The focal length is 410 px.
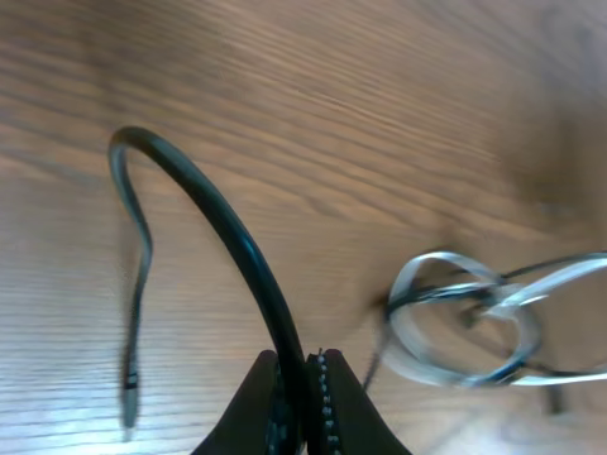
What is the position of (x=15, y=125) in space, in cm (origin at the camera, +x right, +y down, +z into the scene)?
(-15.6, -5.5, 22.0)

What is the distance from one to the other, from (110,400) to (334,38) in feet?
0.990

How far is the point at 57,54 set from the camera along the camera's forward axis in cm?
22.9

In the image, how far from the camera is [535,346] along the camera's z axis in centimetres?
47.6

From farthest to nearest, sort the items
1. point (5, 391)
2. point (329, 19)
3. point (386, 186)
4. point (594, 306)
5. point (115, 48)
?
point (594, 306) → point (386, 186) → point (329, 19) → point (115, 48) → point (5, 391)

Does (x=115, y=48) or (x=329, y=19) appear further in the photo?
(x=329, y=19)

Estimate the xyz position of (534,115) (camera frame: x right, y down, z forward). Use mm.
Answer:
(263, -128, 467)

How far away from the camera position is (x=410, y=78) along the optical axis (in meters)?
0.368

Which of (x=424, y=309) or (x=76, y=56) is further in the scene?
(x=424, y=309)

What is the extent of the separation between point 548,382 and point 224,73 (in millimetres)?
502

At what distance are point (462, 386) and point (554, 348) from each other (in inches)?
6.64

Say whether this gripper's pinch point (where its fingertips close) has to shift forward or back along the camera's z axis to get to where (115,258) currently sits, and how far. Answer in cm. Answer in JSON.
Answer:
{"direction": "forward", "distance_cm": 15.2}

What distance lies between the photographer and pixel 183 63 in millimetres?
266

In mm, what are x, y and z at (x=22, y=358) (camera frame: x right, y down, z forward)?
(-155, 72, 224)

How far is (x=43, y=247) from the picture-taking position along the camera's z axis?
8.97 inches

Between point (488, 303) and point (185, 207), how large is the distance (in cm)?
33.1

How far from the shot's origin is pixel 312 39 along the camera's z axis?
12.40 inches

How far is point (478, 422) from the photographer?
0.427 m

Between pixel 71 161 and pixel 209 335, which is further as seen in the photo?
pixel 209 335

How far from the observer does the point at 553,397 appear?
19.66 inches

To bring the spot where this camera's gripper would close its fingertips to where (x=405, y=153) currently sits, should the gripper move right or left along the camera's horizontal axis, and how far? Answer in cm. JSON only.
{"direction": "right", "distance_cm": 9.2}

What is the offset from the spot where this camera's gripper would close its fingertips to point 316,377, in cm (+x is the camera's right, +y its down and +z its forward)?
(0.4, -0.3, -1.0)

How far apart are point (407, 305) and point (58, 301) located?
0.273 m

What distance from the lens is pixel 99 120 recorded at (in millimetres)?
241

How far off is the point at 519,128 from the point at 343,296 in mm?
290

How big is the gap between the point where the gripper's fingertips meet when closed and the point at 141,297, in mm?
189

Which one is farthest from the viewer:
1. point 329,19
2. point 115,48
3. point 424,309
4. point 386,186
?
point 424,309
